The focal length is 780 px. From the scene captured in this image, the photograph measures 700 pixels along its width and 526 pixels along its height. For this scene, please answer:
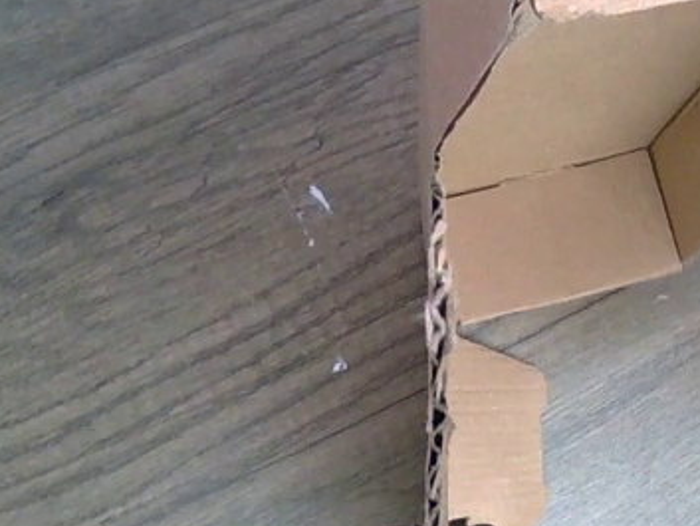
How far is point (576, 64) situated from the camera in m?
0.206

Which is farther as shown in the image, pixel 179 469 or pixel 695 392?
pixel 695 392

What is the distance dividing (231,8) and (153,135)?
0.058 m

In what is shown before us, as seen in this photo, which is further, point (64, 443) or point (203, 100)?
point (203, 100)

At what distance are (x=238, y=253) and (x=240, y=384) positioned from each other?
0.048 meters

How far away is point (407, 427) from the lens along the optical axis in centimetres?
28.9

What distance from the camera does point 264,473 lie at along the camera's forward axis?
28.2cm

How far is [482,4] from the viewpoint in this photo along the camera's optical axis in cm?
8.6

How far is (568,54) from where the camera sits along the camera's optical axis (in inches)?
7.85

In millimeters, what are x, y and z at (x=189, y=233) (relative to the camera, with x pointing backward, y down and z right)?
(-293, -11, -58)

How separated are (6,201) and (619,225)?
22.3 cm

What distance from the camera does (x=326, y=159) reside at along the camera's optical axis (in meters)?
0.301

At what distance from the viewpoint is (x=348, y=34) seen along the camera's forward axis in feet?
1.013

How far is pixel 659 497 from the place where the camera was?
0.294 meters

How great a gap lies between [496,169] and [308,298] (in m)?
0.084

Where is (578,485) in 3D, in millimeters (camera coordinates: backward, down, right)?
(-292, 86, 89)

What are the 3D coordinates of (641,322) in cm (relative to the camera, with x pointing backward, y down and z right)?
(-30.3, 2.4, 11.8)

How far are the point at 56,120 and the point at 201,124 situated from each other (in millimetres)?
51

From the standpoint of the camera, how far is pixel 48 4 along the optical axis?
300 millimetres

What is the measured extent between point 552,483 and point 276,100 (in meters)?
0.181
